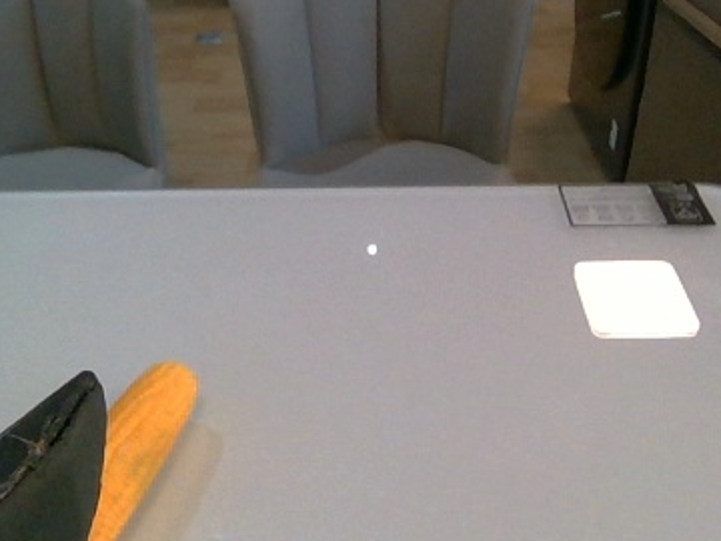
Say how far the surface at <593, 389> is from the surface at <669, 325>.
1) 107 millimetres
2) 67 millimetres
1
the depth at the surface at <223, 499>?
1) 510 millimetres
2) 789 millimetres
1
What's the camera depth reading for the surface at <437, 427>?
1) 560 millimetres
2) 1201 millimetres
1
